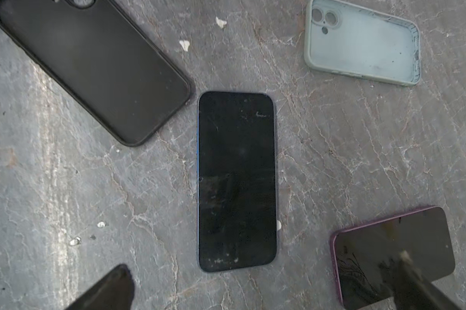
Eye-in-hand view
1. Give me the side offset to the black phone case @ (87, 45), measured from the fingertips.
Left 0.140 m.
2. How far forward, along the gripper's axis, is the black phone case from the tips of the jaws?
About 0.162 m.
